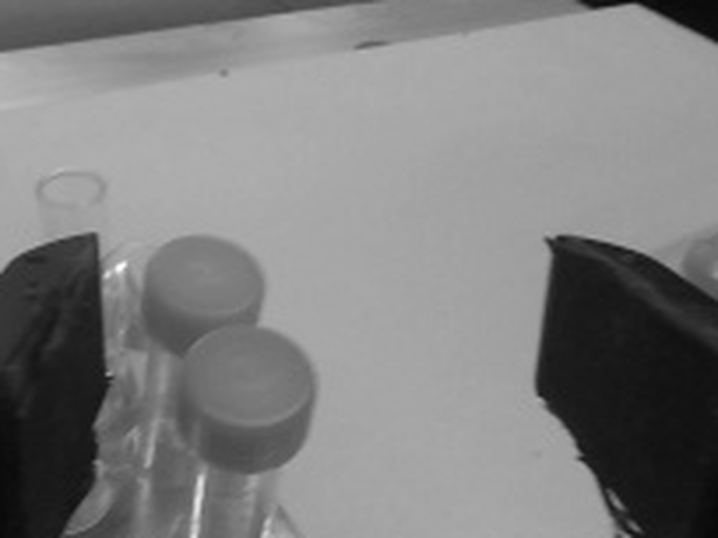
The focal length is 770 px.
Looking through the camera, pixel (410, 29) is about 60 cm away.
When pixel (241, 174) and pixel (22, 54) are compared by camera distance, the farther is pixel (22, 54).
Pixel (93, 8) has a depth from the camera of 203 cm.
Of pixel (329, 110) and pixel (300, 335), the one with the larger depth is pixel (329, 110).
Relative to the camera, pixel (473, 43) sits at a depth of 55 cm.
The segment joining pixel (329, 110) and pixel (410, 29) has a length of 19 cm.
